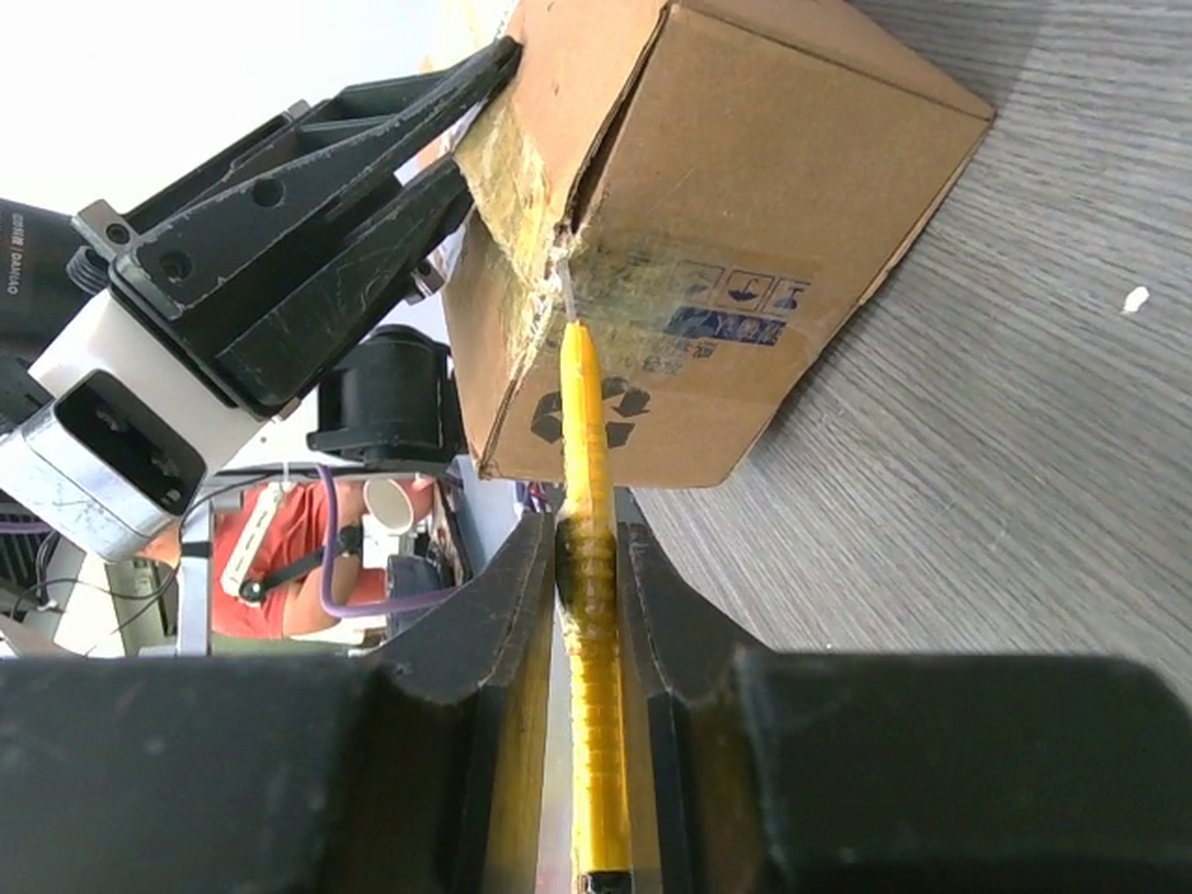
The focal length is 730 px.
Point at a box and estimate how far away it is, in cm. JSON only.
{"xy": [734, 162], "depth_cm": 16.1}
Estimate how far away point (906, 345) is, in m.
0.210
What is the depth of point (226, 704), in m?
0.032
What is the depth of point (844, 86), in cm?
15.3
